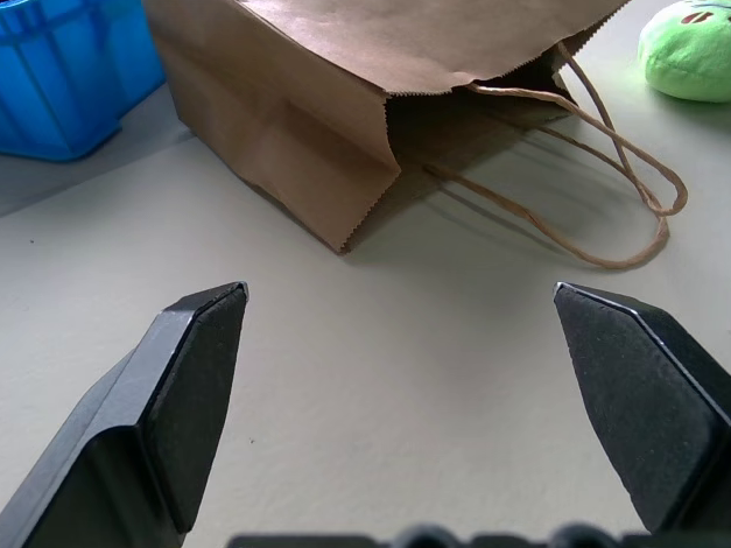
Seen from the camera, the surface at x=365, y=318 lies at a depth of 17.8 cm.
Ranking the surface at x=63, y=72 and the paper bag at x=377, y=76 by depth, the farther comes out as the surface at x=63, y=72.
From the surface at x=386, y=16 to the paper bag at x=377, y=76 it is 5.1 cm.
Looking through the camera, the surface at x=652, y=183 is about 23.3 cm away.
